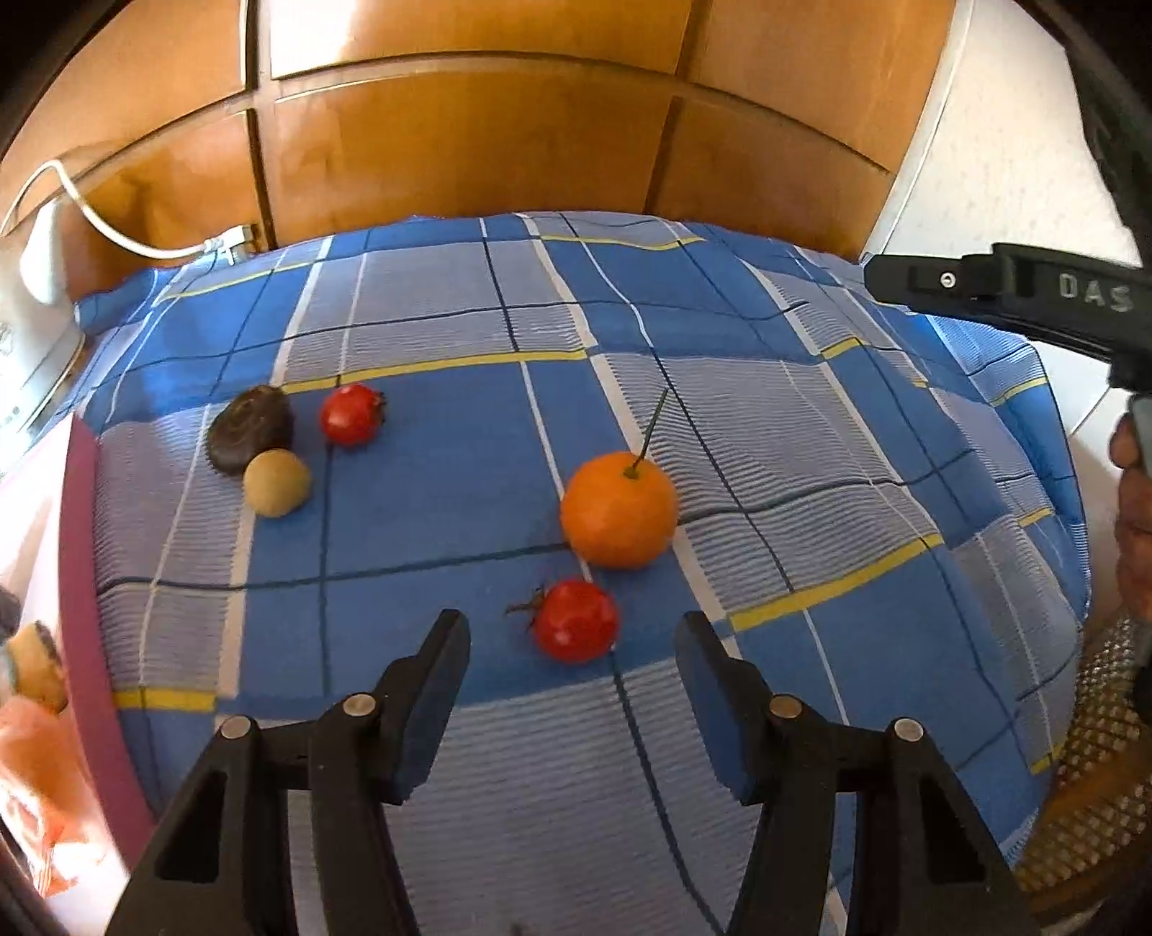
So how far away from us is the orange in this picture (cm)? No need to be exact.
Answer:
14 centimetres.
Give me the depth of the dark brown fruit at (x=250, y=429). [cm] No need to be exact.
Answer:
15 centimetres.
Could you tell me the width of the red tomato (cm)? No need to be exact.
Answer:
3 centimetres.
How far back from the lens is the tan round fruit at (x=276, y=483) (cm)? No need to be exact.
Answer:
14 centimetres.
